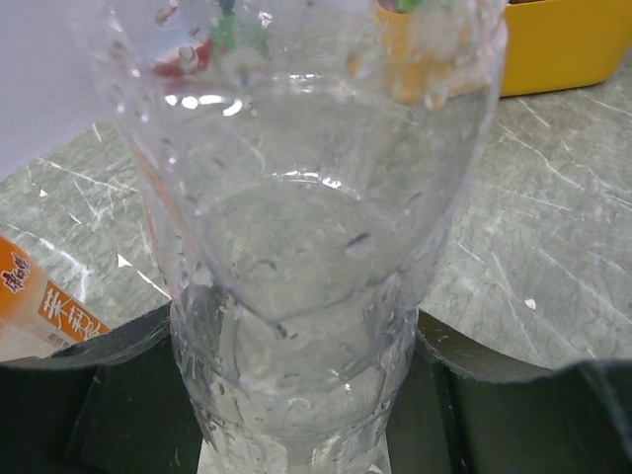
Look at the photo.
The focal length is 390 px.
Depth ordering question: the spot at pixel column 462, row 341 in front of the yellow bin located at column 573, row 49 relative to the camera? yes
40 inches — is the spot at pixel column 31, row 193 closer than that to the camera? yes
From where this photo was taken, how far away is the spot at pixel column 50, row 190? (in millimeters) About 497 millimeters from the camera.
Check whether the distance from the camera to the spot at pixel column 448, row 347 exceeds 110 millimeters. no
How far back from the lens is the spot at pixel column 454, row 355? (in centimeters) 7.7 centimeters, roughly.
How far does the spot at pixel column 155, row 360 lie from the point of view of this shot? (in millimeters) About 85 millimeters from the camera.
